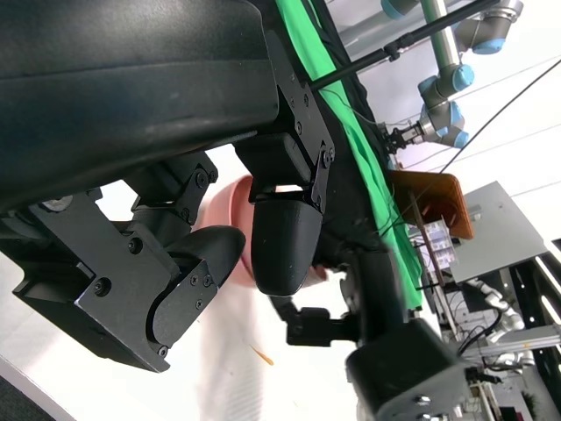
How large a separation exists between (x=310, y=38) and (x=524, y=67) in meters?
1.983

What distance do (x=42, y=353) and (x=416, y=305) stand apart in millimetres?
1114

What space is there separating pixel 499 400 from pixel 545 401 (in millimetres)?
372

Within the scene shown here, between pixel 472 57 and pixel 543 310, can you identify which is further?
pixel 543 310

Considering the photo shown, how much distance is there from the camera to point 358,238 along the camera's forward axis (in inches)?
11.57

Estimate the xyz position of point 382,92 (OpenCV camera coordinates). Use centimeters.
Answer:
(65.6, -79.5, 233.4)

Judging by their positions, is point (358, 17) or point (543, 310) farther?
point (543, 310)

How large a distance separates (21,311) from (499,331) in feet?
12.115

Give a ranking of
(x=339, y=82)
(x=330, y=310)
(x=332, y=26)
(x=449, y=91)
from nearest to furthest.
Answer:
(x=330, y=310)
(x=339, y=82)
(x=332, y=26)
(x=449, y=91)

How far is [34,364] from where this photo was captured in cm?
18.0

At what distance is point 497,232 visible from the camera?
1611 millimetres

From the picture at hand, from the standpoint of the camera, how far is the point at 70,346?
0.199m

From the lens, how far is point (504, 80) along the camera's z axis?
7.239 feet

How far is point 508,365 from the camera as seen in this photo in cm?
308.5

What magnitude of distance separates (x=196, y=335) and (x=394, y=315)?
162 mm

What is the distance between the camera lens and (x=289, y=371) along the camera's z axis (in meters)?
0.407

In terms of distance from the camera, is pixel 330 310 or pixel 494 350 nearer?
pixel 330 310

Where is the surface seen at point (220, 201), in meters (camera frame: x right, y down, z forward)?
(-0.063, -0.009, 0.340)

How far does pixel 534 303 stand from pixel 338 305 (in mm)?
3510

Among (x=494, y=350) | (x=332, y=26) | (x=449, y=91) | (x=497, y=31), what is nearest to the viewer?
(x=332, y=26)

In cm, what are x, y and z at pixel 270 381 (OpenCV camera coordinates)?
(-1.6, 18.0, 36.5)

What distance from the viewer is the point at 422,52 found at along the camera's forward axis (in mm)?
2200

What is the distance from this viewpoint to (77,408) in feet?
0.625
